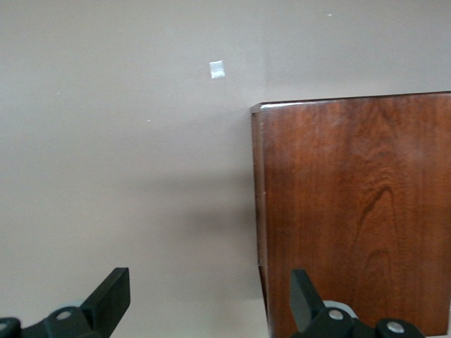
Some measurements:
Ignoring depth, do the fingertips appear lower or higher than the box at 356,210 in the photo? lower
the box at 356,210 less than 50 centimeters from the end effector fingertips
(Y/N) Y
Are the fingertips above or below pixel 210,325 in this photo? above
